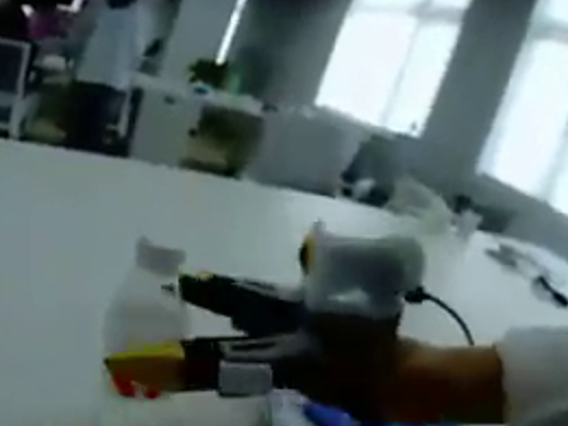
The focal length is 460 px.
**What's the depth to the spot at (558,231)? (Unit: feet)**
7.8 feet

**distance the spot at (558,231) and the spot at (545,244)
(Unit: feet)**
0.4 feet

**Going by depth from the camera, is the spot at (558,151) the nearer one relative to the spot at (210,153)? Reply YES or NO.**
YES

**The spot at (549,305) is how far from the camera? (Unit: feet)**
3.5 feet

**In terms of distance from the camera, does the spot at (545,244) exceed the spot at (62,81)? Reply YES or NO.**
NO

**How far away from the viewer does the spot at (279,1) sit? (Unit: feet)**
19.7 feet

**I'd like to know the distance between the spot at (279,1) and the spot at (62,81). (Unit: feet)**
13.2 feet

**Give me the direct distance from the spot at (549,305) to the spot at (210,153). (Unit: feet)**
11.7 feet

